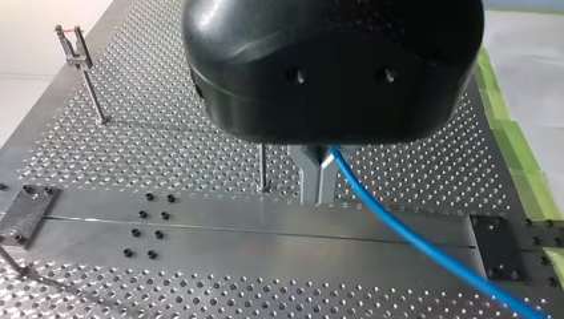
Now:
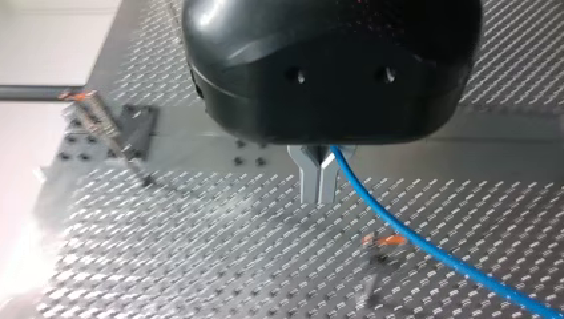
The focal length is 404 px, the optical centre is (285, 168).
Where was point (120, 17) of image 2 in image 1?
[48, 94]
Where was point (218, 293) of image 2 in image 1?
out of view
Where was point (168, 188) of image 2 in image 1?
[47, 279]
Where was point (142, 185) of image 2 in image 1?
[20, 274]
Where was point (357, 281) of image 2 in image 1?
out of view
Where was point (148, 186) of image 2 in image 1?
[26, 276]
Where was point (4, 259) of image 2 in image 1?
out of view
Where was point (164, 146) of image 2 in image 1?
[55, 232]
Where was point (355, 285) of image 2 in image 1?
out of view
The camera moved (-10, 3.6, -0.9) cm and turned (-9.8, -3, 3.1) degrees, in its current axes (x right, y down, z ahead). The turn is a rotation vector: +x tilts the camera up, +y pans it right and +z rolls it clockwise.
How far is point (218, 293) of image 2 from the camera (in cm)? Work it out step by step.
Match in image 1: out of view, so can't triangulate
Estimated depth ≈ 44.5 cm
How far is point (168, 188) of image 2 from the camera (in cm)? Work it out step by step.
Match in image 1: (47, 279)
Lens distortion: small
Corrected for the turn = (47, 279) rotated by (9.8, 3, -3.1) degrees = (86, 217)
Disparity in x = 86 − 168 = -82 px
Pixels from centre = 86 − 285 = -199 px
Depth = (focal length × move right − pixels from centre × move ahead) ÷ disparity = (404 × (-10) − (-199) × (-0.9)) ÷ (-82) = (-4040 − 179.1) ÷ (-82) = -4219.1 ÷ (-82) = 51.5 cm
